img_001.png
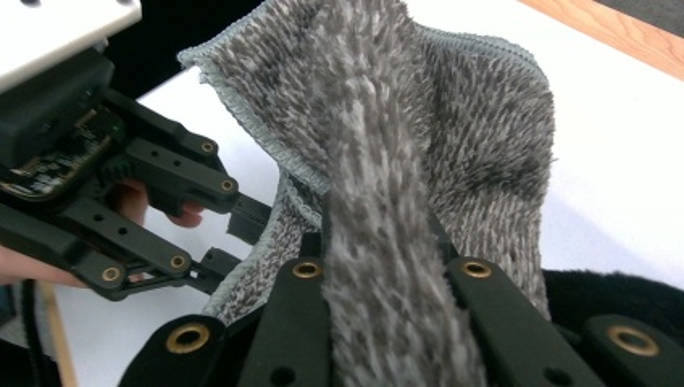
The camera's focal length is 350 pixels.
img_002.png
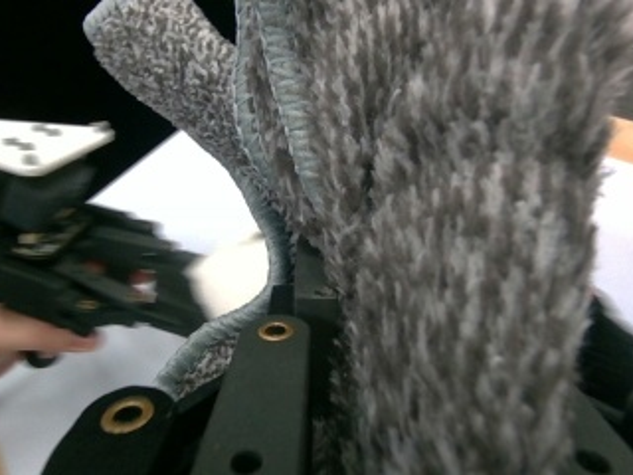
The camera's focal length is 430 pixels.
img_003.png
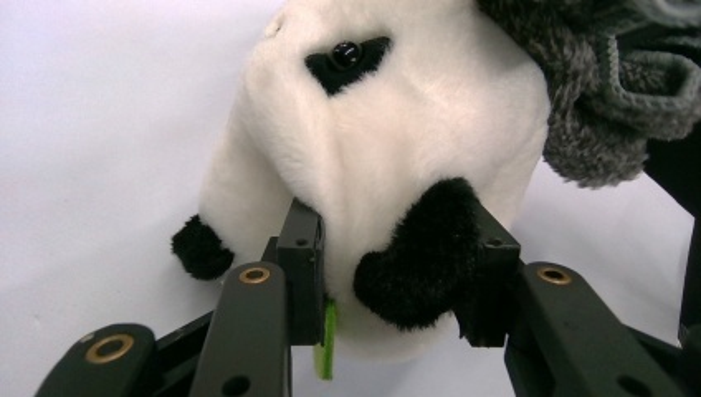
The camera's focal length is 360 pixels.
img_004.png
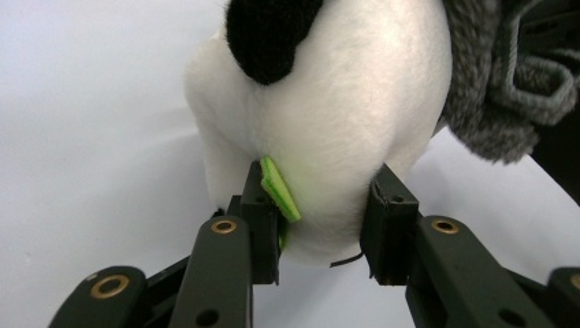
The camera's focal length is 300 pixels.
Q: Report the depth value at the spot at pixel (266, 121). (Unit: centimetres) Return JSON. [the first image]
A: {"value_cm": 12.2}
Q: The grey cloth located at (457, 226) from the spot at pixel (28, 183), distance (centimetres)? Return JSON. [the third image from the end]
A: {"value_cm": 23.1}
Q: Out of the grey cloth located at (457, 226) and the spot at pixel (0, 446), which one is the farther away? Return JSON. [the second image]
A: {"value": "spot at pixel (0, 446)"}
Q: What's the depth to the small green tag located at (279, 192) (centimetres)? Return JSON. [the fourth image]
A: {"value_cm": 8.5}
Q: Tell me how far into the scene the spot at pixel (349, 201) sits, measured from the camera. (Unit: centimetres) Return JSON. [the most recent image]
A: {"value_cm": 8.7}
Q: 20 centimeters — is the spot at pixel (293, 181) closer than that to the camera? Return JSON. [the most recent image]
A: {"value": true}
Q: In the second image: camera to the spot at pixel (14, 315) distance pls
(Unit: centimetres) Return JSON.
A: {"value_cm": 24.4}
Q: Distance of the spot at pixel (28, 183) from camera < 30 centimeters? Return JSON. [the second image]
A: {"value": true}
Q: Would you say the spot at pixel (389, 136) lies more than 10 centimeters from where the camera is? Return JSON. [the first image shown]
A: {"value": false}
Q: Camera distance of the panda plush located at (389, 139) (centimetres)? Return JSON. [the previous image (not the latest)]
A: {"value_cm": 9.1}
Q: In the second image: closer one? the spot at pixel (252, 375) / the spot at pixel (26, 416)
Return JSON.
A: {"value": "spot at pixel (252, 375)"}
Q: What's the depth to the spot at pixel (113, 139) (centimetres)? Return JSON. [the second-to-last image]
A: {"value_cm": 17.3}
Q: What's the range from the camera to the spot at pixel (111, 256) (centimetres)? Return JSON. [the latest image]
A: {"value_cm": 14.0}
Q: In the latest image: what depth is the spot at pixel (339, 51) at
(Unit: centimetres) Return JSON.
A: {"value_cm": 9.7}
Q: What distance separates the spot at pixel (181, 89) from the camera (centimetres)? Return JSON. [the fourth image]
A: {"value_cm": 21.0}
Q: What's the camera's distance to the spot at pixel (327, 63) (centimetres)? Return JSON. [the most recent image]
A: {"value_cm": 9.7}
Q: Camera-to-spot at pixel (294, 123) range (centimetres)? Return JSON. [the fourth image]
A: {"value_cm": 9.8}
